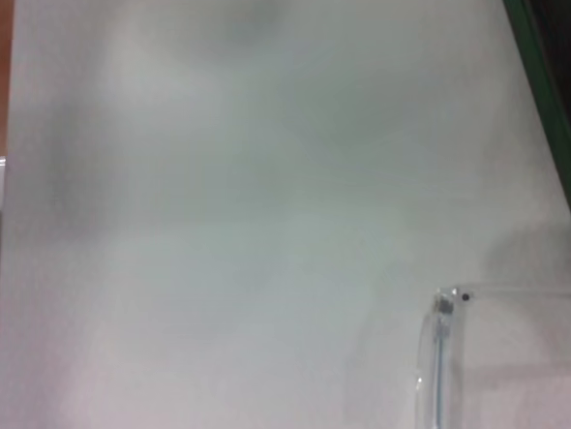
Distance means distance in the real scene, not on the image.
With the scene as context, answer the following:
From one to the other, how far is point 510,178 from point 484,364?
0.07m

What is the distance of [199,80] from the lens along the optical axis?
0.839 feet

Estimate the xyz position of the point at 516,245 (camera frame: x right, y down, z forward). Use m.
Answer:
(0.092, 0.012, 0.233)

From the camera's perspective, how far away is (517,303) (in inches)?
8.97

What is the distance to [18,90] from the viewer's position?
0.26m

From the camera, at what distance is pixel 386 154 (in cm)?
24.3

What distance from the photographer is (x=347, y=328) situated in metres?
0.23

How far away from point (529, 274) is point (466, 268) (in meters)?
0.02

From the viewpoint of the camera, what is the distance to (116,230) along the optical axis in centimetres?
24.4

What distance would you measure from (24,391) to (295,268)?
4.55 inches

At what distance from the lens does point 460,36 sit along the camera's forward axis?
25.0 centimetres

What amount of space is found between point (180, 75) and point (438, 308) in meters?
0.15

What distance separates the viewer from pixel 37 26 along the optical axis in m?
0.27

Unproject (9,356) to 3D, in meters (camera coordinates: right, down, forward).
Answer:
(-0.109, 0.056, 0.237)
